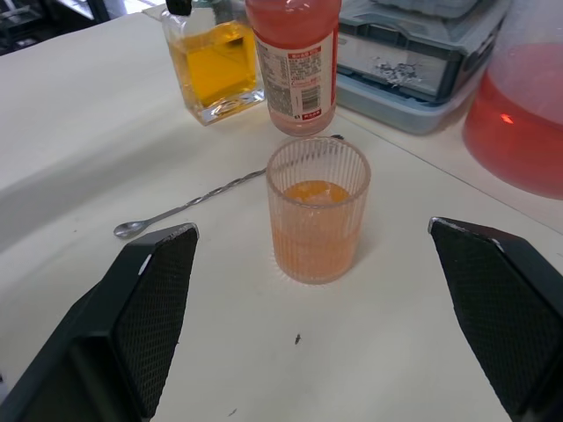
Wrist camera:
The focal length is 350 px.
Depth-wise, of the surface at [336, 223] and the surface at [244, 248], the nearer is the surface at [336, 223].
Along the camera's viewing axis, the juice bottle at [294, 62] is 273 mm out.
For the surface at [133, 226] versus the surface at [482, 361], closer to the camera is the surface at [482, 361].
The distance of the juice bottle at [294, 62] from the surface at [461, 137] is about 220 mm.
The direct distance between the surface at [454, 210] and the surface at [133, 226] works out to 293 mm.
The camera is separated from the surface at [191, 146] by 384 mm.
